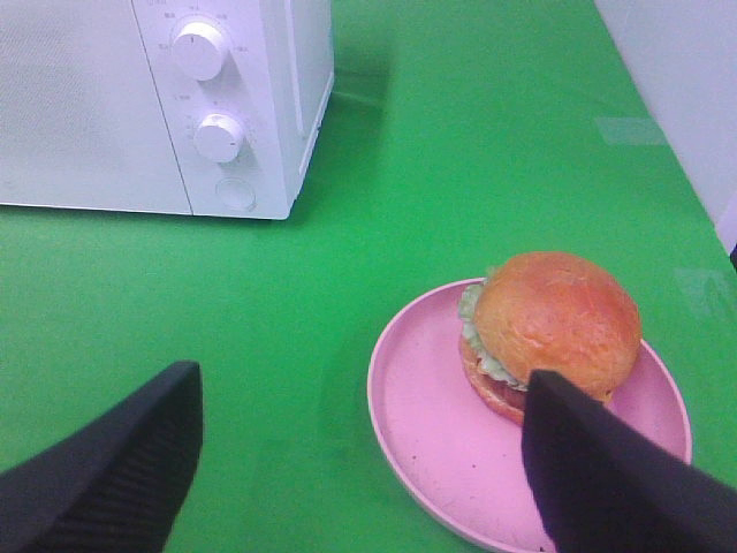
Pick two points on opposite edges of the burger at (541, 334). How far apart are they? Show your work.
Physical size ≈ 11.1 cm
Endpoints: (462, 354), (638, 310)
Size in pixels = √((638 − 462)² + (354 − 310)²) = 181 px
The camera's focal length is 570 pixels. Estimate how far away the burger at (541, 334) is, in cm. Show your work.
Distance = focal length × physical size ÷ size in pixels = 570 × 11.1 ÷ 181 = 35.0 cm
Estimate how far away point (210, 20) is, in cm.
40.8
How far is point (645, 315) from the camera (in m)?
0.469
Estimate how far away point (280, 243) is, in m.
0.537
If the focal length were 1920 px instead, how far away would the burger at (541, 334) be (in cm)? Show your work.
Distance = focal length × physical size ÷ size in pixels = 1920 × 11.1 ÷ 181 = 117.7 cm
